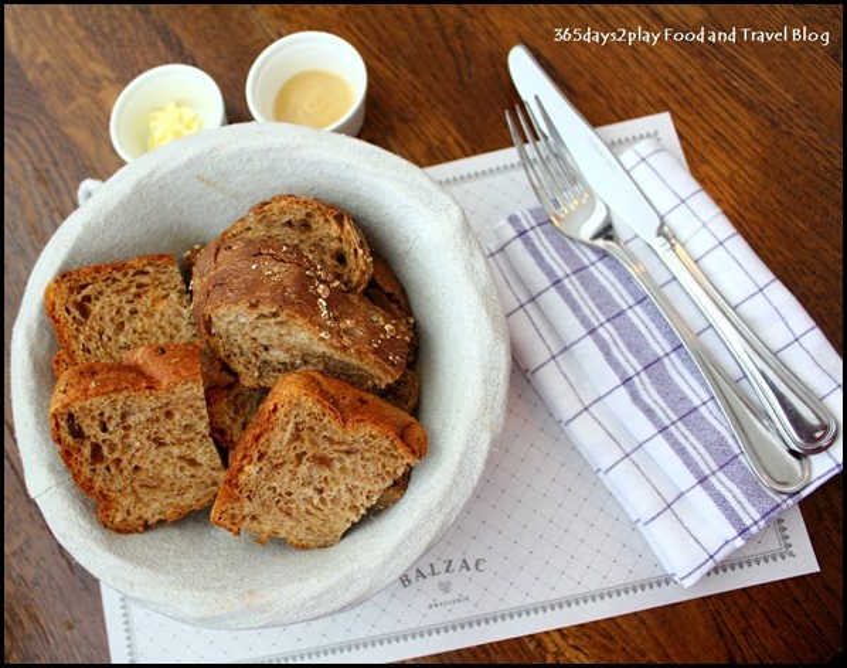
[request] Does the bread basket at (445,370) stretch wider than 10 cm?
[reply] Yes.
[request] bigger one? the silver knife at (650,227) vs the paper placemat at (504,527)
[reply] The paper placemat.
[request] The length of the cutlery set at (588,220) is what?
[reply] 23.4 cm.
